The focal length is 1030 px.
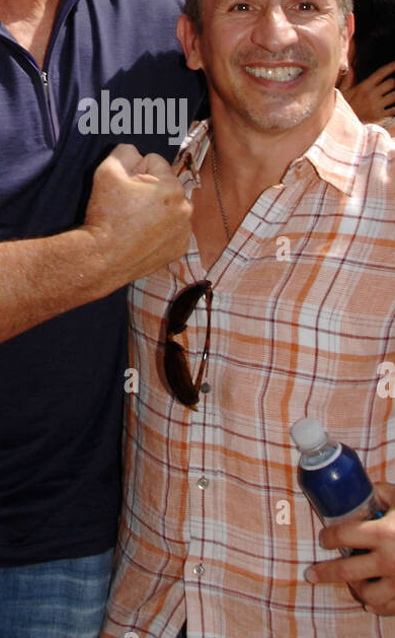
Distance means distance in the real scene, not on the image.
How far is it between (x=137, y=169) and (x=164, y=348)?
362 mm

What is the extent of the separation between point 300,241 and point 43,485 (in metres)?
0.65

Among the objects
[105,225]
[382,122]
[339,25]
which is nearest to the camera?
[105,225]

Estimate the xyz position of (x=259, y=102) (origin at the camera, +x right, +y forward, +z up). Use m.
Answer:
(0.12, 1.92, 0.41)

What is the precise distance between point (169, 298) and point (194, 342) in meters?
0.11

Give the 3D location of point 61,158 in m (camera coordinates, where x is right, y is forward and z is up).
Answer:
(-0.25, 1.86, 0.29)

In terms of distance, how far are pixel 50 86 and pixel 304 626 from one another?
1.05m

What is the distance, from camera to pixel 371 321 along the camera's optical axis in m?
1.86

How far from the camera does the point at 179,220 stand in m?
1.77

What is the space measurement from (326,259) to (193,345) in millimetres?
292

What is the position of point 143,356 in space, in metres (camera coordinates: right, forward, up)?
(-0.11, 2.05, -0.07)

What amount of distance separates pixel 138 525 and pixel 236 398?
0.34 m

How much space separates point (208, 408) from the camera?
1922 mm

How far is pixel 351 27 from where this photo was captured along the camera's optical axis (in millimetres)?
2111

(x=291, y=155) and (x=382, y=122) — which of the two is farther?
(x=382, y=122)

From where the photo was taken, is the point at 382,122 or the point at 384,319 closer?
the point at 384,319

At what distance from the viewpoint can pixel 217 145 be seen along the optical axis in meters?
2.10

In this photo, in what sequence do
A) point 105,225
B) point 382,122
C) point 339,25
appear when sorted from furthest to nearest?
point 382,122 > point 339,25 > point 105,225

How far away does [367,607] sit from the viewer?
1800mm

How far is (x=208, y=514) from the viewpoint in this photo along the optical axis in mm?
1916

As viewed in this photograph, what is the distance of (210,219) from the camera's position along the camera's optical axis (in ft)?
6.78

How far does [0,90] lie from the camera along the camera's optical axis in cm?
180

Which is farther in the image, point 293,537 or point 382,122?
point 382,122
